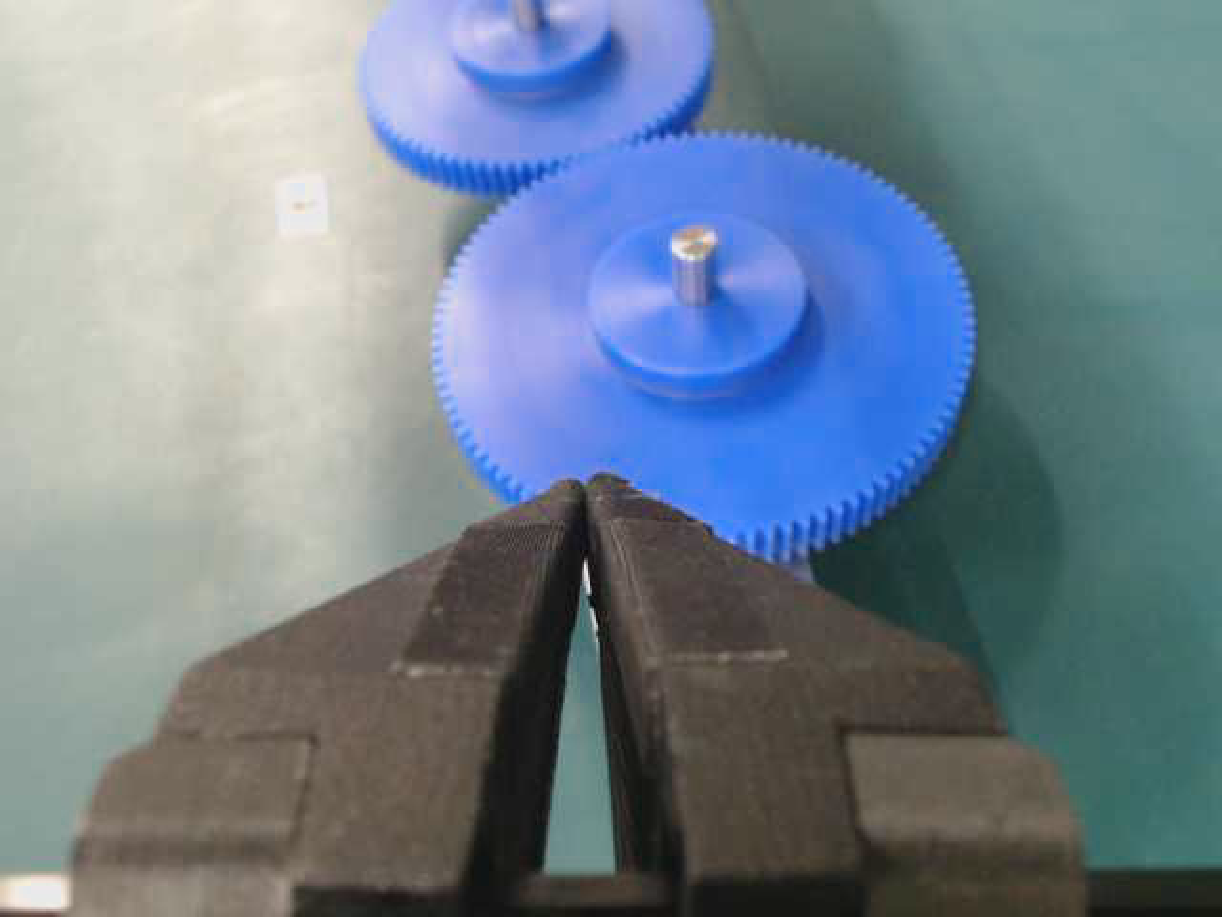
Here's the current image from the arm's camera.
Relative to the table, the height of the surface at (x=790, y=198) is 0.05 meters.
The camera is 0.32 meters above the table.
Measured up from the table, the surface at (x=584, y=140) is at 0.05 meters.
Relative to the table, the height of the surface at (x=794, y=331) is 0.06 meters.
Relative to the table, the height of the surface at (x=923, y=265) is 0.05 meters.
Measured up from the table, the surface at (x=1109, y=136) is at 0.00 meters.
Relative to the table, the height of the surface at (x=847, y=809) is 0.26 meters.
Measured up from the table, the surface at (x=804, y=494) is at 0.05 meters.
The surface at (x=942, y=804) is 0.26 meters above the table.
